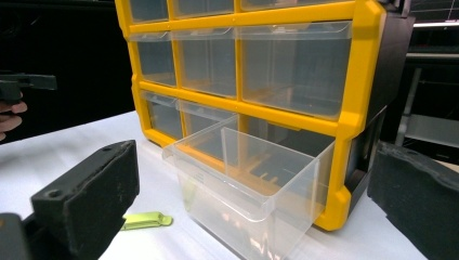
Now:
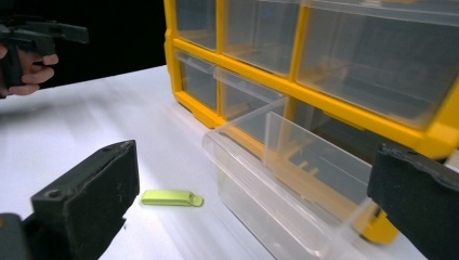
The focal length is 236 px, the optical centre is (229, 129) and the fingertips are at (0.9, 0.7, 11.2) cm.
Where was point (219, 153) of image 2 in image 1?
[178, 162]
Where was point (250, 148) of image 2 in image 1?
[213, 166]
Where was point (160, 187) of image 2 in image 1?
[132, 212]
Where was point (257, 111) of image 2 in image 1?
[211, 127]
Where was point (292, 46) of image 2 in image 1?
[235, 72]
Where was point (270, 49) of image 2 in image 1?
[226, 82]
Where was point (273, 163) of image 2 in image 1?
[235, 177]
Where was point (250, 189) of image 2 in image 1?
[209, 188]
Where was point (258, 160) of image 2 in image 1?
[219, 172]
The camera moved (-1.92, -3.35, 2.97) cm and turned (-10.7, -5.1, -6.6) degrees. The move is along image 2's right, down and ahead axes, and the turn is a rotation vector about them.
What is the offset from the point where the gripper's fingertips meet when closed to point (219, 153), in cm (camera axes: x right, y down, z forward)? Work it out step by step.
Match in image 1: (178, 162)
Lens distortion: small
Without the rotation = (178, 162) rotated by (10.7, 5.1, 6.6) degrees = (199, 113)
Parallax in y = 113 - 153 = -40 px
Pixels from centre = 113 - 129 = -16 px
Depth = (focal length * move down - pixels from centre * move ahead) / parallax = (236 * (-3.35) - (-16) * 2.97) / (-40) = (-790.6 - (-47.52)) / (-40) = -743.08 / (-40) = 18.6 cm
Right of the camera = (x - centre x) * depth / focal length = (219 - 229) * 18.6 / 236 = -0.8 cm
Down from the camera = (y - centre y) * depth / focal length = (153 - 129) * 18.6 / 236 = 1.9 cm
Offset = (right, down, depth) - fingertips = (-0.8, 1.9, 18.6) - (0.9, 0.7, 11.2) = (-1.7, 1.2, 7.4) cm
Is that point where the fingertips would close? no
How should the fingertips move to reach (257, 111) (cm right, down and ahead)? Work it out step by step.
Match in image 1: (211, 127)
Lens distortion: small
Without the rotation = (211, 127) rotated by (10.7, 5.1, 6.6) degrees = (235, 82)
Parallax in y = 82 - 111 = -29 px
Pixels from centre = 82 - 129 = -47 px
Depth = (focal length * move down - pixels from centre * move ahead) / parallax = (236 * (-3.35) - (-47) * 2.97) / (-29) = (-790.6 - (-139.59)) / (-29) = -651.01 / (-29) = 22.4 cm
Right of the camera = (x - centre x) * depth / focal length = (257 - 229) * 22.4 / 236 = 2.7 cm
Down from the camera = (y - centre y) * depth / focal length = (111 - 129) * 22.4 / 236 = -1.7 cm
Offset = (right, down, depth) - fingertips = (2.7, -1.7, 22.4) - (0.9, 0.7, 11.2) = (1.8, -2.4, 11.2) cm
Is that point where the fingertips would close? no
